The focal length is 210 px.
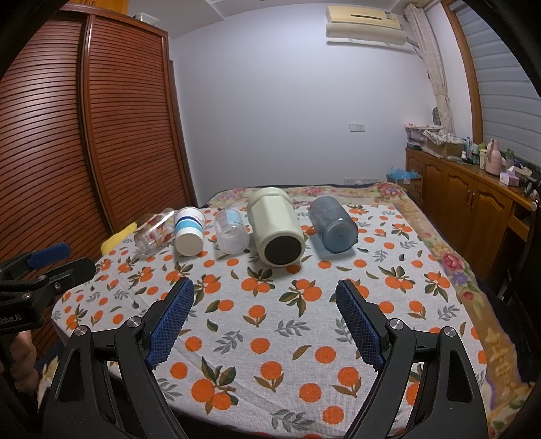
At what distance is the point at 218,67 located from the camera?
70.38 inches

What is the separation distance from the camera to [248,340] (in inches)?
7.88

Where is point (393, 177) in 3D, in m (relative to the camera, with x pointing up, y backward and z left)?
(0.431, -1.653, -1.201)

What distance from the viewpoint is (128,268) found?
0.338 m

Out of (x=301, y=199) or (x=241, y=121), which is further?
(x=241, y=121)

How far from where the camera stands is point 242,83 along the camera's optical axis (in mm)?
1852

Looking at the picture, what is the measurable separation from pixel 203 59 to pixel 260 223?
2.461 metres

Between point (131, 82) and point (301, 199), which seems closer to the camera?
point (131, 82)

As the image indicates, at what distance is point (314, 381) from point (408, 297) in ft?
0.528

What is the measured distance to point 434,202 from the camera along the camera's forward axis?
4.342 ft

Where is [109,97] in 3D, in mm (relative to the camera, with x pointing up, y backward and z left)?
(610, -653, 751)

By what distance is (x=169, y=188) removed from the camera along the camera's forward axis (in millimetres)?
1220

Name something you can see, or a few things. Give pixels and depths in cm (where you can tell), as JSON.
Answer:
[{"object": "large pale green cup", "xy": [276, 228], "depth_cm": 28.3}, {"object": "floral bedspread", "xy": [451, 261]}, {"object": "blue-grey translucent cup", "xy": [333, 223], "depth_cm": 30.3}, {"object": "clear plastic cup", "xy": [232, 231]}]

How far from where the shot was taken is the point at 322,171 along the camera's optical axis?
7.041 feet

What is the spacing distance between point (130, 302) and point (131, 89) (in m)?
1.128

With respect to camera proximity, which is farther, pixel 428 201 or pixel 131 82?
pixel 428 201

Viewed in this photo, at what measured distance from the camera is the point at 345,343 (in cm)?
17.9

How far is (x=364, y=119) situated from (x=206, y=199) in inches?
81.95
